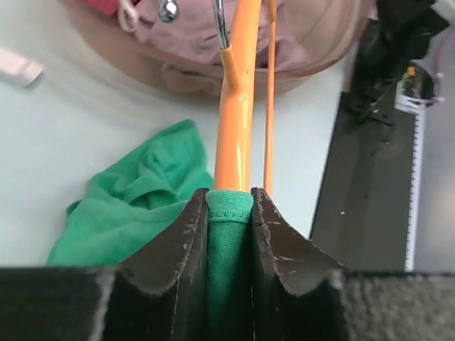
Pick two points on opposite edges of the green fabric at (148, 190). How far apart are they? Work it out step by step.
True size ≈ 19.2 cm
Opposite edges: (48, 260), (204, 151)
Apparent size = √((204 - 48)² + (260 - 151)²) = 190 px
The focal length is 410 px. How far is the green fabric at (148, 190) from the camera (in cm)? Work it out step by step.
Depth = focal length × true size / apparent size = 410 × 19.2 / 190 = 41.4 cm
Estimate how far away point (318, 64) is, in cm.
46.5
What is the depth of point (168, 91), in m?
0.504
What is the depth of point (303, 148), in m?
0.530
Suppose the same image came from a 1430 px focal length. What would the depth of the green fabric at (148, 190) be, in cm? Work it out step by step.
Depth = focal length × true size / apparent size = 1430 × 19.2 / 190 = 144.5 cm
